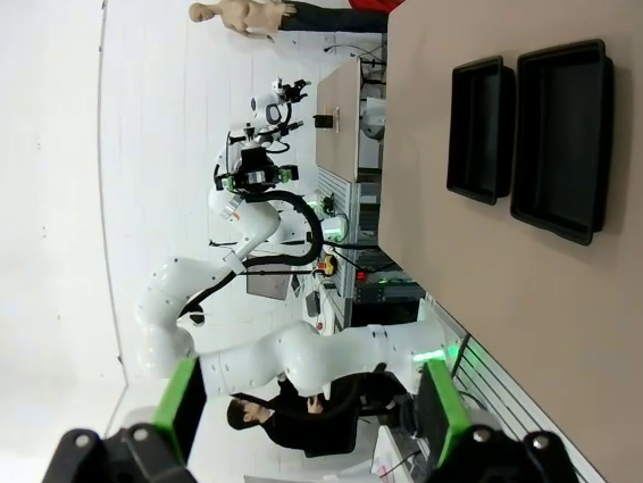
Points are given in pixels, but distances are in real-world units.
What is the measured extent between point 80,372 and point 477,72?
4.338m

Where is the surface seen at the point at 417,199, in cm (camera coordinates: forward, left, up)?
(78.8, -19.0, 8.4)

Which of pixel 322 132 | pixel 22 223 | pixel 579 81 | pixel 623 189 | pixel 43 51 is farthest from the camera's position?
pixel 22 223

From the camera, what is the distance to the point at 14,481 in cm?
209.5

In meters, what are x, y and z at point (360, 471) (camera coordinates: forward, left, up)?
(1.155, -0.131, -0.733)

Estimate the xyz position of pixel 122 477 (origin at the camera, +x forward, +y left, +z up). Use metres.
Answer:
(0.086, 0.053, -0.063)

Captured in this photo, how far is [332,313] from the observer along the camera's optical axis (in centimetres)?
210.4

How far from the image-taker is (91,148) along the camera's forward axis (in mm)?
3102

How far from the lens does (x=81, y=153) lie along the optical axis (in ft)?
10.149

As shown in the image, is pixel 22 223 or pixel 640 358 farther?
pixel 22 223

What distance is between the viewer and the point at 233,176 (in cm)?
78.2

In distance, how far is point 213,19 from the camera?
3.062 metres

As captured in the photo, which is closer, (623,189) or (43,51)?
(623,189)

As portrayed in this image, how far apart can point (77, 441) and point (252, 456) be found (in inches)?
133.13

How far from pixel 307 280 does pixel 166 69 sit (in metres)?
2.145

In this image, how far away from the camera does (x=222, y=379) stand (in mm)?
843

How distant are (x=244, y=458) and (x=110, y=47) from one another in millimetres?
3686

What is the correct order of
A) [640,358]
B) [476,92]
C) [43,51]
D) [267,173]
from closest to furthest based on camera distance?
[640,358], [476,92], [267,173], [43,51]

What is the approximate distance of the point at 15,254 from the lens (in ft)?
10.262

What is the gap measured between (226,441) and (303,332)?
276.0 centimetres

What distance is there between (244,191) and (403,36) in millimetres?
491

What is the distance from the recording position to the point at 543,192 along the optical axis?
41.9 cm

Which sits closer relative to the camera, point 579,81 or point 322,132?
point 579,81
